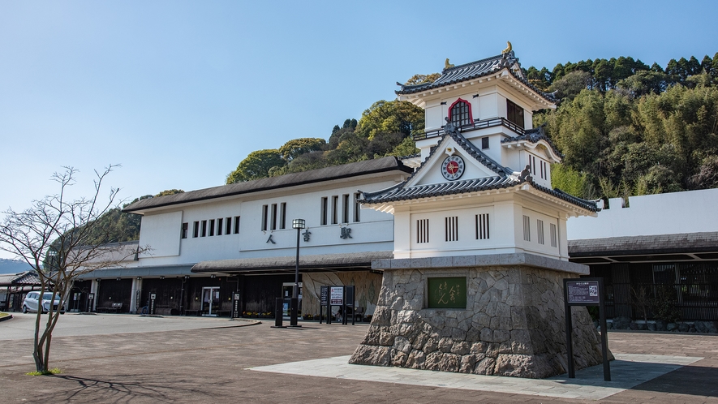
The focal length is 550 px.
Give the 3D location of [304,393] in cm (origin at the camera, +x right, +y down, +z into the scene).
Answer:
(-93, 326, 942)

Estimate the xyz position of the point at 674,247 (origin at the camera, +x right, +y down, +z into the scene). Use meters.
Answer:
(11.89, 1.70, 20.81)

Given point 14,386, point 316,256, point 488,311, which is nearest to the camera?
point 14,386

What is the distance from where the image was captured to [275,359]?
1393cm

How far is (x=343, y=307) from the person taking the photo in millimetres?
27812

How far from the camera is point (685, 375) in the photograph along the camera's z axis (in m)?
11.3

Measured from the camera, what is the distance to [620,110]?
5125 centimetres

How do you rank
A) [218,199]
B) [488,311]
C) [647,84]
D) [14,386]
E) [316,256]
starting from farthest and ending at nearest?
[647,84] > [218,199] > [316,256] > [488,311] > [14,386]

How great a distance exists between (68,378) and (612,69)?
3248 inches

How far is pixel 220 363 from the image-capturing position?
13109 millimetres

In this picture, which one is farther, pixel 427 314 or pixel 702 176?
pixel 702 176

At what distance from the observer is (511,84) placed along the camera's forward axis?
14.4 metres

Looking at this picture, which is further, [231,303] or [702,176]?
[702,176]

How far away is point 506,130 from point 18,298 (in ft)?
156

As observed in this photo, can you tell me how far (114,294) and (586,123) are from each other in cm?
4302

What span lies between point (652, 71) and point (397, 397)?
2917 inches

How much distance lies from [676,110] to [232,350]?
43.8 m

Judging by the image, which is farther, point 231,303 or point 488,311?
point 231,303

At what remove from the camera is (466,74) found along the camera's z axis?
49.6 feet

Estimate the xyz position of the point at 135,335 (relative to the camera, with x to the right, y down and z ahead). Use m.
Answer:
(-8.17, 4.87, 20.14)

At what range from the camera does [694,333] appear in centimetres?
2178

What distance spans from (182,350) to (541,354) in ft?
32.3

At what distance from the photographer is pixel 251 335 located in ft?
67.9
